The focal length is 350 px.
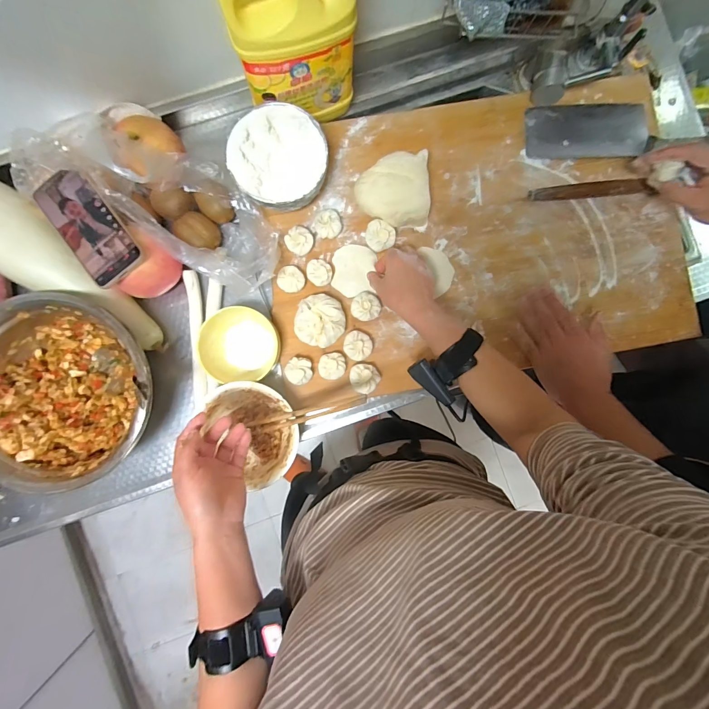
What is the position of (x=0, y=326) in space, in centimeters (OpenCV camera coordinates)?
(-47.2, -3.8, 46.8)

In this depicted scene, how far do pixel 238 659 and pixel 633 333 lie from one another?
2.222 feet

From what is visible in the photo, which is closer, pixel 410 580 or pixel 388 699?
pixel 388 699

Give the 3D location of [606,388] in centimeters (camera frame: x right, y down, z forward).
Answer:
(34.4, 4.7, 47.7)

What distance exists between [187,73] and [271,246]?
1.199ft

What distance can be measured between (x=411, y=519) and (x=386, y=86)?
2.139 ft

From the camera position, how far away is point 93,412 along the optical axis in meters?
0.525

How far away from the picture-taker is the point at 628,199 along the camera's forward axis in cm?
56.9

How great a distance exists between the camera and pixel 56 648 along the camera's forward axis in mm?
1096

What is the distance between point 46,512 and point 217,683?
1.386ft

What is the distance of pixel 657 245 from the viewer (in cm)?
55.9

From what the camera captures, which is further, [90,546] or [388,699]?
[90,546]

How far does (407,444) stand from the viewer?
50.0 centimetres

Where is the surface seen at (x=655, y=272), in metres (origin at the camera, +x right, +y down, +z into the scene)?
(0.478, -0.131, 0.556)

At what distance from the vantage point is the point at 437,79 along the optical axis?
1.900 ft

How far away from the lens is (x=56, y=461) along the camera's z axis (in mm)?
493

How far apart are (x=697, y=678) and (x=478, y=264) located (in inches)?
19.24

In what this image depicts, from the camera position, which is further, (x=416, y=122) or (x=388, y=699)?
(x=416, y=122)

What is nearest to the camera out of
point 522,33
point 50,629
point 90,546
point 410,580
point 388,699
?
point 388,699

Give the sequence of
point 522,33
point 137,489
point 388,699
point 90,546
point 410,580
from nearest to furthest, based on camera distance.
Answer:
point 388,699, point 410,580, point 522,33, point 137,489, point 90,546

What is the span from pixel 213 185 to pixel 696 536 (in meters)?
0.590

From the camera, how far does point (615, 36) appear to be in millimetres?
546

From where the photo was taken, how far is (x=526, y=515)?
25.7cm
